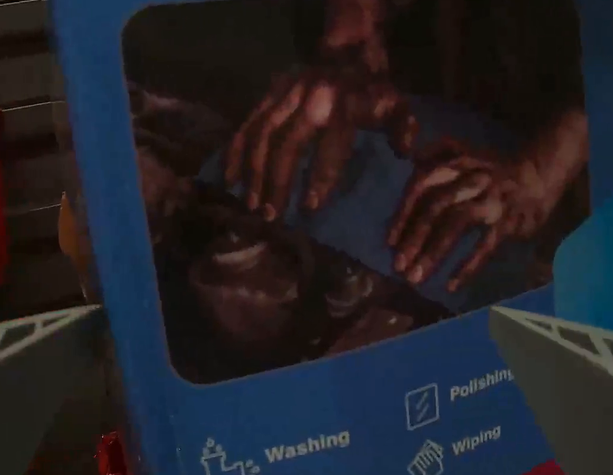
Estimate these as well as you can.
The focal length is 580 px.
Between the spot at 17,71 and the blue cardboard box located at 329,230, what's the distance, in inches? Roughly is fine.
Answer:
approx. 9 in
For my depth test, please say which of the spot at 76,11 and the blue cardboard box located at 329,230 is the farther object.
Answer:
the blue cardboard box located at 329,230
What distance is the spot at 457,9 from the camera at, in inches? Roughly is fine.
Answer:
approx. 5 in
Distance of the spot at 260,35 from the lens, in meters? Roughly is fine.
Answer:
approx. 0.11 m
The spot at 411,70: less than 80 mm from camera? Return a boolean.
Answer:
false
